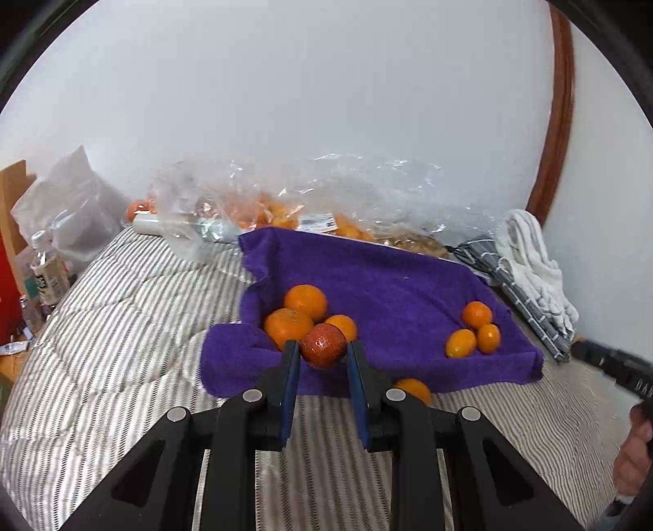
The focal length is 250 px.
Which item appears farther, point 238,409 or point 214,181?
point 214,181

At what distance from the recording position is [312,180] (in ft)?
1.311

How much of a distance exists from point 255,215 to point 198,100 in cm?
27.3

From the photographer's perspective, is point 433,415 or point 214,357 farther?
point 214,357

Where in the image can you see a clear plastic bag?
[327, 204]

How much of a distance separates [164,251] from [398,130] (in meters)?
0.460

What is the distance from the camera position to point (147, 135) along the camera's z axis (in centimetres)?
33.4

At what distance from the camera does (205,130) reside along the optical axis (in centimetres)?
36.0

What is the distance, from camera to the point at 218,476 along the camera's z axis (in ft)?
0.143

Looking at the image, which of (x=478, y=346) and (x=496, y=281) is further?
(x=496, y=281)

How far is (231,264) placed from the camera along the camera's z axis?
0.298m

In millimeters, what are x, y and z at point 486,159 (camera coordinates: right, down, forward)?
(399, -301, 462)

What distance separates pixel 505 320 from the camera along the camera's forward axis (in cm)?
28.1

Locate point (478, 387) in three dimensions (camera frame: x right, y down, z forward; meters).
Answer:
(0.166, 0.111, 0.214)

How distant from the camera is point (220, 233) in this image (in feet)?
1.019

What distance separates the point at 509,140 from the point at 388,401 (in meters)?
0.710

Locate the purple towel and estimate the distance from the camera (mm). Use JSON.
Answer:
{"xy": [388, 282], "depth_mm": 335}

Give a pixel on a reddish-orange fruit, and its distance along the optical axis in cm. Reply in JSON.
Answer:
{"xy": [325, 346], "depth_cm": 11.4}

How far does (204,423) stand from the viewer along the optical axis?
6.7 cm

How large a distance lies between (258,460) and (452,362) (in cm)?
17.0
